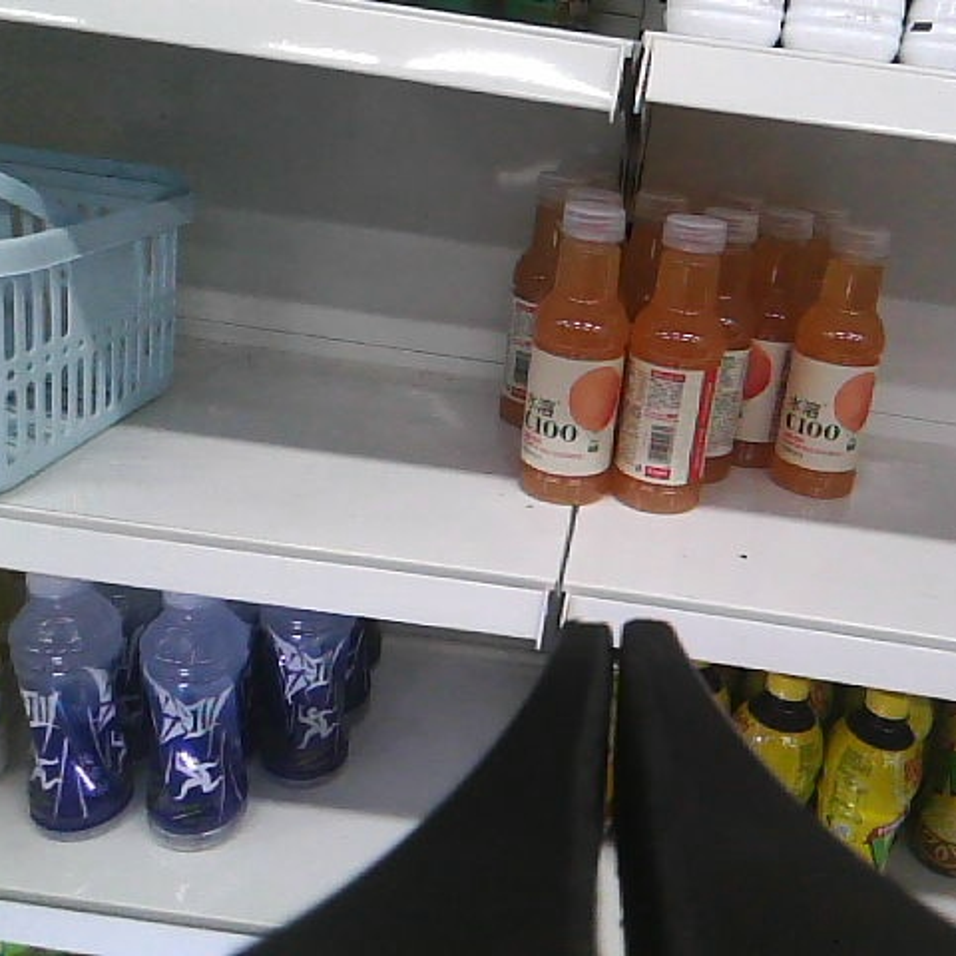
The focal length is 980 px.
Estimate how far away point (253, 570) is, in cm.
56.7
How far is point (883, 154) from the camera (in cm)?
80.2
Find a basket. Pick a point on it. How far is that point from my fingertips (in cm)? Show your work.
Where the fingertips would meet: at (616, 695), depth ≈ 12.0 cm
Basket: at (76, 230), depth ≈ 56.4 cm
Forward = object depth - fingertip depth = 56.4 - 12.0 = 44.4 cm
Right of the fingertips ≈ -30.6 cm
Down from the fingertips ≈ -15.5 cm
Total distance = √(forward² + right² + down²) = √(44.4² + (-30.6)² + (-15.5)²) = 56.1 cm
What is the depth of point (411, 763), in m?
0.84
